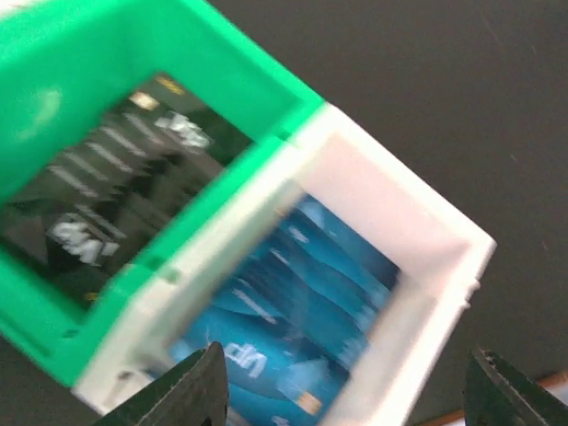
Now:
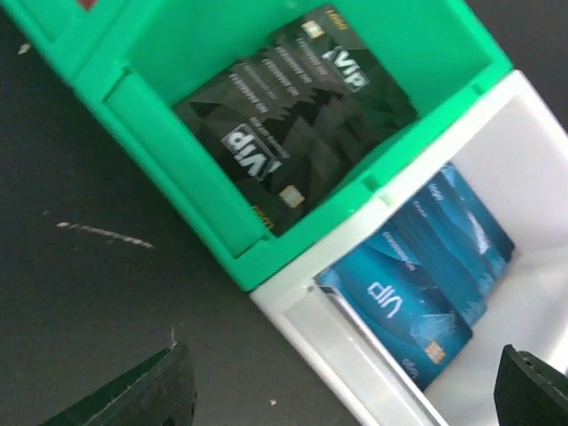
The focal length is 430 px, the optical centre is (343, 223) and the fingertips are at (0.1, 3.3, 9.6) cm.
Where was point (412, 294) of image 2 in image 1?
[274, 347]
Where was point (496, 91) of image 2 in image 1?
[307, 132]
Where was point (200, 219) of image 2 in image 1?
[5, 325]
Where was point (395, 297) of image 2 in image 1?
[255, 354]
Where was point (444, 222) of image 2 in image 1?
[311, 264]
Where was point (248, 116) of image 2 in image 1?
[74, 204]
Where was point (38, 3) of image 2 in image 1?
out of view
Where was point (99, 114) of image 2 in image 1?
out of view
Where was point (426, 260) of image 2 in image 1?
[291, 307]
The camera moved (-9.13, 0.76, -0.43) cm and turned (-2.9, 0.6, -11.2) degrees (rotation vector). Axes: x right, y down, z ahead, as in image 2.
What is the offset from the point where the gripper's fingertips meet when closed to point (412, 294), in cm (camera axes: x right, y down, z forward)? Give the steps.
Match in image 1: (274, 347)
Lens distortion: small
Corrected for the turn = (274, 347) rotated by (2.9, -0.6, 11.2) degrees = (250, 308)
Shift in x = 250 − 412 = -162 px
Pixels from centre = 250 − 343 = -93 px
Depth = (focal length × move right − pixels from centre × move ahead) ÷ shift = (430 × (-9.13) − (-93) × (-0.43)) ÷ (-162) = (-3925.9 − 39.99) ÷ (-162) = -3965.89 ÷ (-162) = 24.5 cm
Right of the camera = (x − centre x) × depth ÷ focal length = (412 − 343) × 24.5 ÷ 430 = 3.9 cm
Down from the camera = (y − centre y) × depth ÷ focal length = (294 − 223) × 24.5 ÷ 430 = 4.0 cm
From the fingertips = (right, down, depth) − fingertips = (3.9, 4.0, 24.5) − (0.1, 3.3, 9.6) = (3.8, 0.7, 14.9) cm
If I closed now, would that point be between the fingertips? no
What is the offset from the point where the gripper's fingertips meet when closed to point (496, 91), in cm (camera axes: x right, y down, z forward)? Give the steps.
Match in image 1: (307, 132)
Lens distortion: small
Corrected for the turn = (307, 132) rotated by (2.9, -0.6, 11.2) degrees = (323, 103)
Shift in x = 323 − 496 = -173 px
Pixels from centre = 323 − 343 = -20 px
Depth = (focal length × move right − pixels from centre × move ahead) ÷ shift = (430 × (-9.13) − (-20) × (-0.43)) ÷ (-173) = (-3925.9 − 8.6) ÷ (-173) = -3934.5 ÷ (-173) = 22.7 cm
Right of the camera = (x − centre x) × depth ÷ focal length = (496 − 343) × 22.7 ÷ 430 = 8.1 cm
Down from the camera = (y − centre y) × depth ÷ focal length = (91 − 223) × 22.7 ÷ 430 = -7.0 cm
From the fingertips = (right, down, depth) − fingertips = (8.1, -7.0, 22.7) − (0.1, 3.3, 9.6) = (8.0, -10.3, 13.1) cm
If I closed now, would that point be between the fingertips? no
